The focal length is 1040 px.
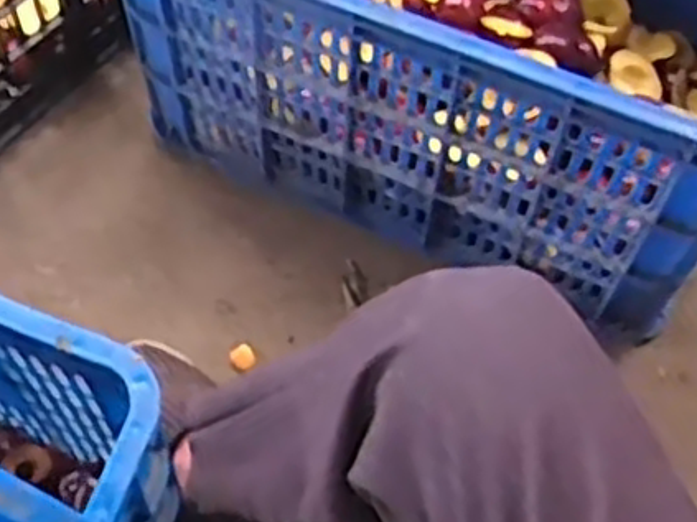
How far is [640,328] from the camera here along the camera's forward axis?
0.925 metres

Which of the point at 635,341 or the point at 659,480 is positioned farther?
the point at 635,341

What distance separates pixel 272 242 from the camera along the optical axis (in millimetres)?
992

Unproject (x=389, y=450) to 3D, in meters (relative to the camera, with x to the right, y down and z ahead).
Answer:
(0.018, 0.085, 0.477)

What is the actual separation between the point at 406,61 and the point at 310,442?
12.51 inches

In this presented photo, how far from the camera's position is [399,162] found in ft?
2.895

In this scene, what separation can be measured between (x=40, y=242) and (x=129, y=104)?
0.180 meters

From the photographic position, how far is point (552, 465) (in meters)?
0.430

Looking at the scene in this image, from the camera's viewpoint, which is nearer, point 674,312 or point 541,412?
point 541,412

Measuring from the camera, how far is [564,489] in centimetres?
43.0

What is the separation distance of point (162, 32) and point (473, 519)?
0.557 m

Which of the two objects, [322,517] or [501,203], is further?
[501,203]

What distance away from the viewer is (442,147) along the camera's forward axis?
837mm

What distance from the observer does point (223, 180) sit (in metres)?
1.022

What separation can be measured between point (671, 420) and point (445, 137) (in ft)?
1.048

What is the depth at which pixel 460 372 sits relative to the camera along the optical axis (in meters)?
0.447

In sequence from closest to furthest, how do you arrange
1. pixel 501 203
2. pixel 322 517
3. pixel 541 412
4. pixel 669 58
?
pixel 541 412, pixel 322 517, pixel 501 203, pixel 669 58

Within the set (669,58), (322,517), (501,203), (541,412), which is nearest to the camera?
(541,412)

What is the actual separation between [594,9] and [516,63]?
353 millimetres

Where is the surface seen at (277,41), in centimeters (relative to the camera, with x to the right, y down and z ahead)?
(-5.6, -17.5, 81.4)

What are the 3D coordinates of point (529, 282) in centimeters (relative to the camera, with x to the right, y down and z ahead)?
(8.2, 0.9, 47.5)

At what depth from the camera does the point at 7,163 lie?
1026 mm

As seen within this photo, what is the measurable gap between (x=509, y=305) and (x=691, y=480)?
1.671 feet
